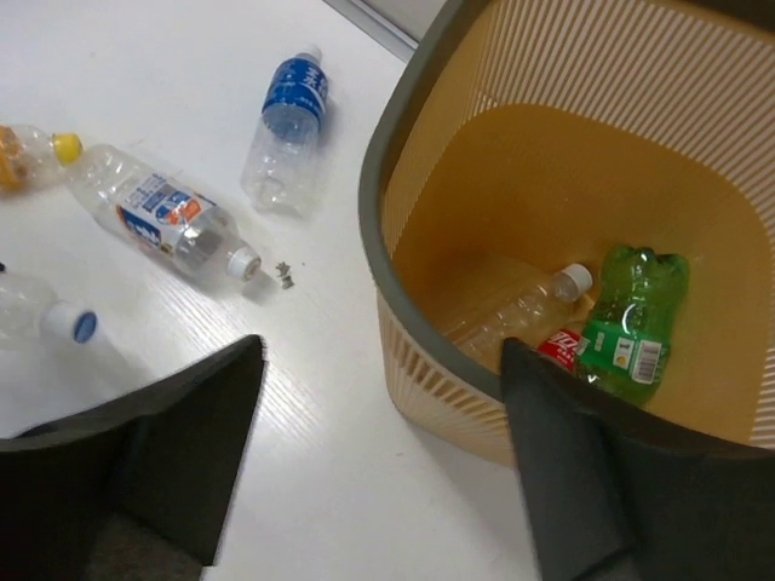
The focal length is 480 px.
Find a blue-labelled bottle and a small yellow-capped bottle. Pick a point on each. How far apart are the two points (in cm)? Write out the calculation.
Blue-labelled bottle: at (285, 127), depth ≈ 51.5 cm
Small yellow-capped bottle: at (24, 157), depth ≈ 47.3 cm
Difference across the image ≈ 25.7 cm
Depth difference = 51.5 − 47.3 = 4.2 cm
Total distance = √(difference across the image² + depth difference²) = √(25.7² + 4.2²) = 26.0 cm
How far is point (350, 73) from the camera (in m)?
0.597
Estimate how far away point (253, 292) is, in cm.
46.8
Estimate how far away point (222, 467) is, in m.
0.114
